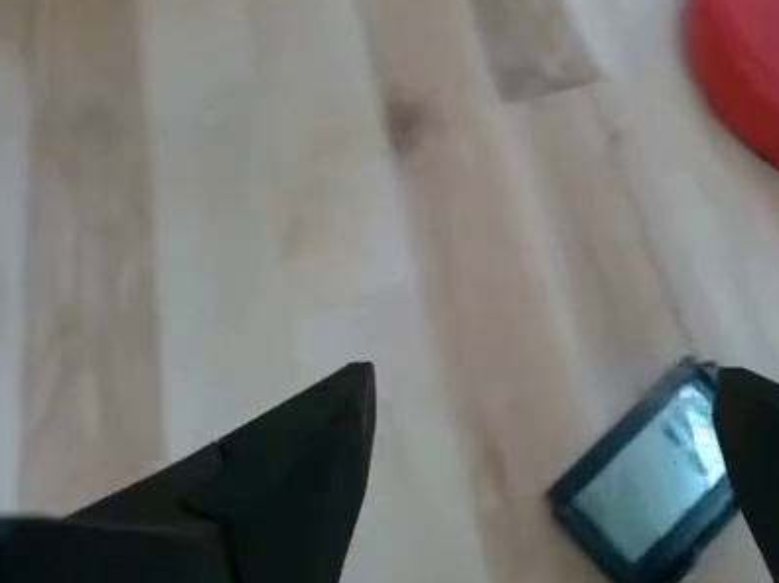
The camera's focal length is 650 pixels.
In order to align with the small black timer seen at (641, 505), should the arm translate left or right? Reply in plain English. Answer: For the small black timer seen at (641, 505), it's right.
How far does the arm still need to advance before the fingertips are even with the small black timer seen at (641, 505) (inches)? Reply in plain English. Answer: 1.7 inches along the approach axis.
